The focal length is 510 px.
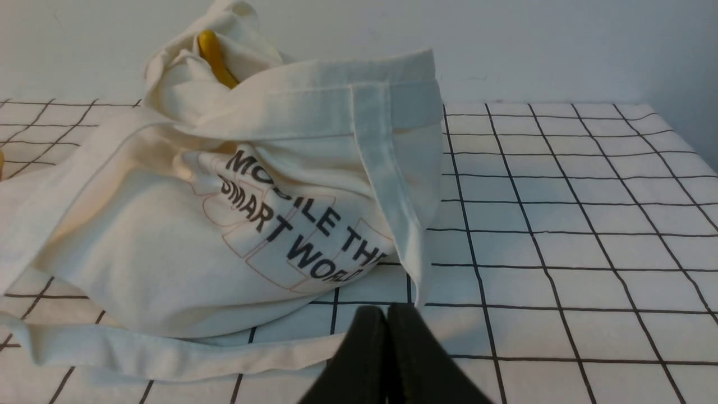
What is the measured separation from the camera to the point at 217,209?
271 mm

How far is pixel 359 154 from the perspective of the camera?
265 mm

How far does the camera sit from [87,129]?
1.681 ft

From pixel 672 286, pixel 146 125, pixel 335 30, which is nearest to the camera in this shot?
pixel 146 125

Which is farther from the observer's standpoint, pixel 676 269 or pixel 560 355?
pixel 676 269

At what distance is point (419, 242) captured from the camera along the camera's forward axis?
278 mm

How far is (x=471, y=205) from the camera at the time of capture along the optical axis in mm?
406

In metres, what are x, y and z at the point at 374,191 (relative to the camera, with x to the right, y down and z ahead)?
(0.003, -0.010, 0.265)

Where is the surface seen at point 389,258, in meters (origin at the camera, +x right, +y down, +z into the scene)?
(0.013, 0.033, 0.353)

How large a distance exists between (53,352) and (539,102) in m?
0.492

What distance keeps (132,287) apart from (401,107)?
6.60 inches

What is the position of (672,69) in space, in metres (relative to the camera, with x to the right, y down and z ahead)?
(0.311, -0.146, 0.526)

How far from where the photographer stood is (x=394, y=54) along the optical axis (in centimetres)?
52.7

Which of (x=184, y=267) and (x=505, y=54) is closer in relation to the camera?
(x=184, y=267)

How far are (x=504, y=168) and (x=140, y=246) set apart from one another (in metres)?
0.309

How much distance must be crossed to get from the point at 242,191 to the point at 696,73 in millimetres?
500

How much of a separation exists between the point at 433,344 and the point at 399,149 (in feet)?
0.652

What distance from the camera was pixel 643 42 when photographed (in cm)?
51.0

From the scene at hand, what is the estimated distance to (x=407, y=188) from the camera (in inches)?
10.85

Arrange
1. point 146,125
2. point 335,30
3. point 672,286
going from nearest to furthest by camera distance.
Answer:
point 146,125 < point 672,286 < point 335,30

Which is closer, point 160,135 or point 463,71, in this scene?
point 160,135

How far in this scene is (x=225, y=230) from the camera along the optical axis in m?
0.263

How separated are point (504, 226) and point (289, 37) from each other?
0.296 metres
